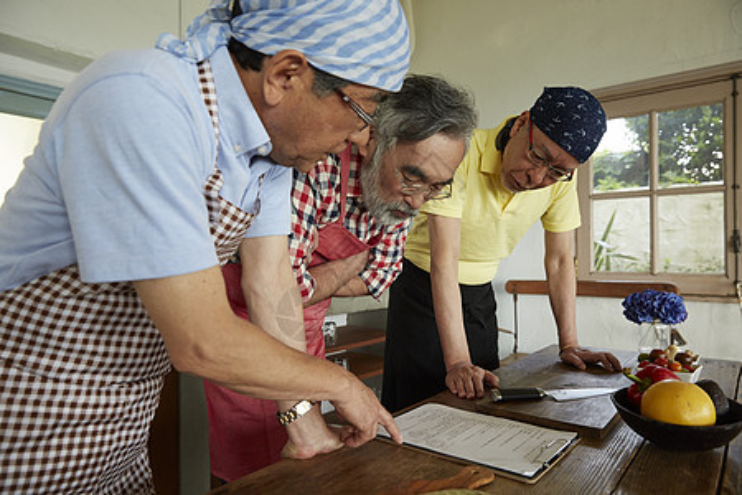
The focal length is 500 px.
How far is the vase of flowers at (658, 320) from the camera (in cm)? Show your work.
Edge pixels: (622, 313), (687, 313)
True span ≈ 21.8 cm
Span in pixels = 687 − 622 = 65 px
Depth = focal length × true span ÷ span in pixels = 500 × 21.8 ÷ 65 = 167.7 cm
